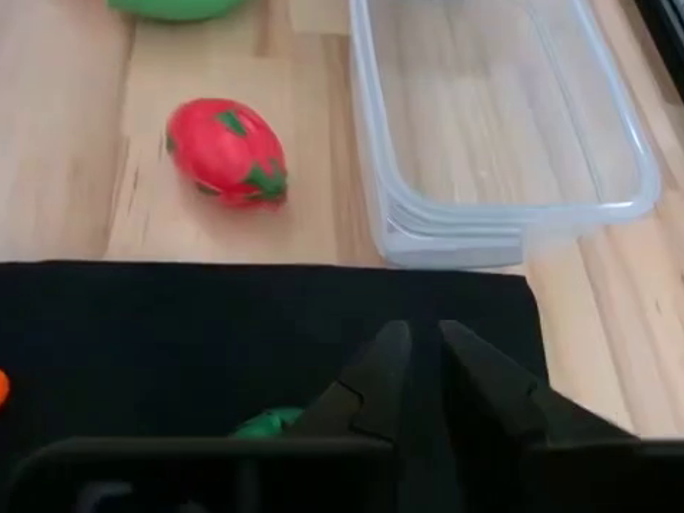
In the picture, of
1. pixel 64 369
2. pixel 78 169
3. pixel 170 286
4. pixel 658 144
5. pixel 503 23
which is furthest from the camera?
pixel 503 23

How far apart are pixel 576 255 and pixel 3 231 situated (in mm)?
297

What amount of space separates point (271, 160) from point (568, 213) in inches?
5.10

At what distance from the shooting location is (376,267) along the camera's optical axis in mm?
243

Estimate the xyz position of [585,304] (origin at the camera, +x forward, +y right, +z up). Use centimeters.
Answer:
(25.1, 13.7, -2.7)

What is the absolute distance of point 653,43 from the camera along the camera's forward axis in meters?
0.360

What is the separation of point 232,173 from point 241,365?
0.084 meters

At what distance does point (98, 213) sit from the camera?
240 mm

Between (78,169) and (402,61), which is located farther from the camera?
(402,61)

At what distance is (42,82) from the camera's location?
27.0 cm

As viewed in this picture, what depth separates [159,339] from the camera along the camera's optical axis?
0.696ft

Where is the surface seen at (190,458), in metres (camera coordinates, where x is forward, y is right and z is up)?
(0.035, -0.011, -0.015)

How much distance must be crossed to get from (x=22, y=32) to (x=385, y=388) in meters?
0.319

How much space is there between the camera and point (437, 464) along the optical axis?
202mm

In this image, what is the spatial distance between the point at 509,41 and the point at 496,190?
5.41 inches

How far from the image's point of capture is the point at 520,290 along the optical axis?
24.3 centimetres

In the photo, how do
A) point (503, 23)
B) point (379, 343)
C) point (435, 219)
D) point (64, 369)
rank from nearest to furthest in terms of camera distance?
point (379, 343) → point (435, 219) → point (64, 369) → point (503, 23)

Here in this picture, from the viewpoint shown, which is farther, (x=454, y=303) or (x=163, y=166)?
(x=163, y=166)

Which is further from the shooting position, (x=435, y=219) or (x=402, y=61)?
(x=402, y=61)

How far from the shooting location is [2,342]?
202mm

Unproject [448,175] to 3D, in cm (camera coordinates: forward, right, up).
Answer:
(27.7, 6.4, 4.9)

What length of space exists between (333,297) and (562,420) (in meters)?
0.174

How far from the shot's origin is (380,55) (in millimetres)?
312
